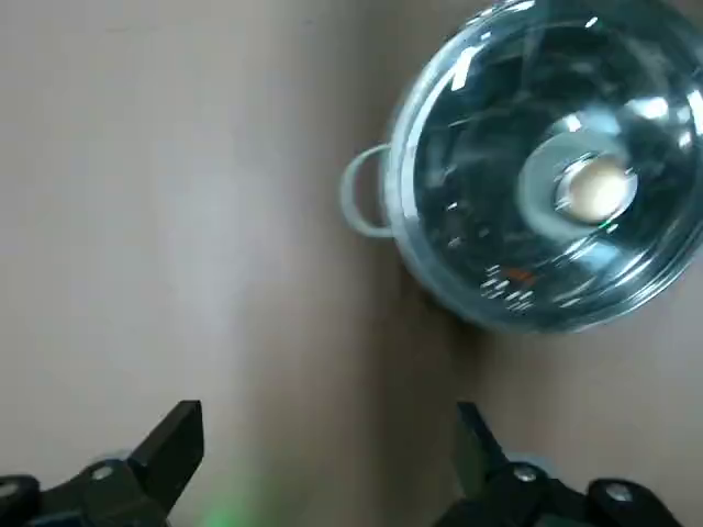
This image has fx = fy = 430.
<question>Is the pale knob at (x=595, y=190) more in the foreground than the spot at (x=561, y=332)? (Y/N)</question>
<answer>Y</answer>
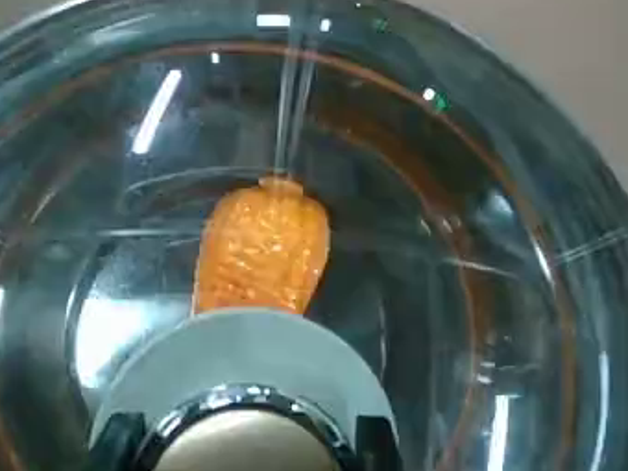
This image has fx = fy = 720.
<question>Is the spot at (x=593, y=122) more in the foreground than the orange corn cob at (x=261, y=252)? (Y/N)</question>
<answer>N</answer>
